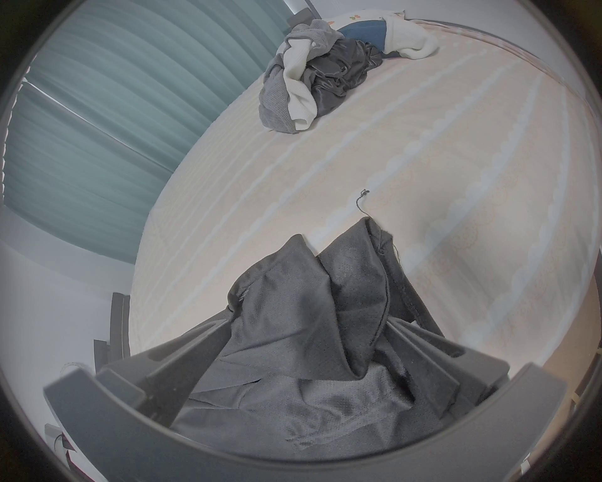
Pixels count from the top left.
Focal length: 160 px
Compute the norm of the vector from pixel [419, 175] to pixel [390, 171].
[A] 1.1 inches
[B] 2.0 inches
[C] 3.4 inches
A
Compute the norm of the vector from pixel [385, 143] to pixel [410, 117].
[A] 3.9 inches
[B] 2.3 inches
B
Compute the norm of the vector from pixel [390, 273] to pixel [268, 259].
[A] 5.0 inches
[B] 10.7 inches
[C] 2.3 inches
A
Depth estimate for pixel [419, 175], please.
[A] 7.2 inches
[B] 5.0 inches
[C] 3.5 inches
[D] 2.4 inches
B
Pixel [390, 273] or pixel [385, 143], which one's closer?
[A] pixel [385, 143]
[B] pixel [390, 273]
B
Which is further into the scene, pixel [390, 171] or pixel [268, 259]?
[A] pixel [390, 171]
[B] pixel [268, 259]
B
What's the distance to pixel [410, 117] from the camera position?
[A] 5.8 inches
[B] 3.4 inches
[C] 2.0 inches
A
How far is pixel [298, 181] from where the picture was taken?
[A] 8.1 inches
[B] 3.9 inches
[C] 0.9 inches
[D] 1.9 inches
A
